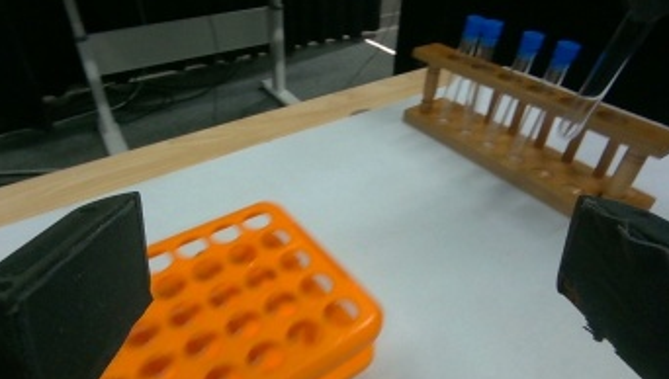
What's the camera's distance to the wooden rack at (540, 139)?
Its depth is about 0.425 m.
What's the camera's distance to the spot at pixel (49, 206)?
Its depth is about 0.378 m.
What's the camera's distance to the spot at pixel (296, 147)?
Its depth is about 0.442 m.
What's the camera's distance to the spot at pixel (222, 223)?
Its depth is about 0.271 m.
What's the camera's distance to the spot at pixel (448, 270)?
Its depth is about 0.314 m.
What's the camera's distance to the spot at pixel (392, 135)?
Its depth is about 0.470 m.
